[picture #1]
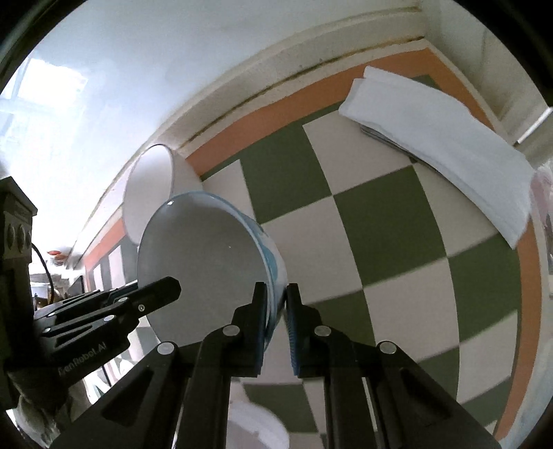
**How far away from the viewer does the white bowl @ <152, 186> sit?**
214 mm

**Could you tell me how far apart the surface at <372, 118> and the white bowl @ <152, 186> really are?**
233 mm

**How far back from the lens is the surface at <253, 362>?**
64 mm

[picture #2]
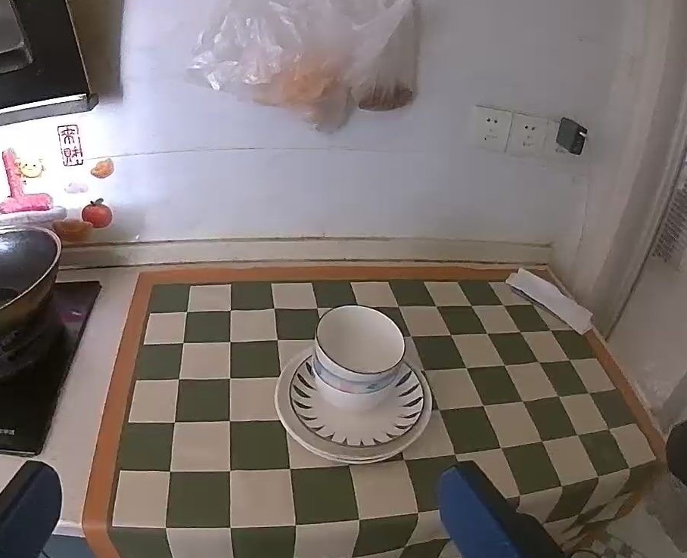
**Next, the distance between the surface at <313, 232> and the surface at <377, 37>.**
399 mm

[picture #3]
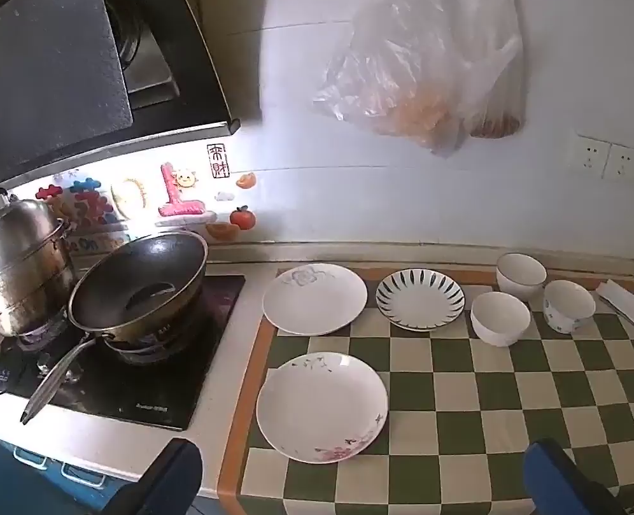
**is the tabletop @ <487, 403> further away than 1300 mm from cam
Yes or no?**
No

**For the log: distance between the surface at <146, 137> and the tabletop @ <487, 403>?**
754 mm

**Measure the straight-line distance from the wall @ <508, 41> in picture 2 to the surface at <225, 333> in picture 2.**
708 mm

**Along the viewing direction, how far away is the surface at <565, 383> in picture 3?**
551 mm

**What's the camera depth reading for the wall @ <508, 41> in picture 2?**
726 mm

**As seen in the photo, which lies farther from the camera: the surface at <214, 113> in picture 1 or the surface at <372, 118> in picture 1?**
The surface at <214, 113> in picture 1

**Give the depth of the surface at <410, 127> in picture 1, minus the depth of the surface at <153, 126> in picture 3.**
-528 mm

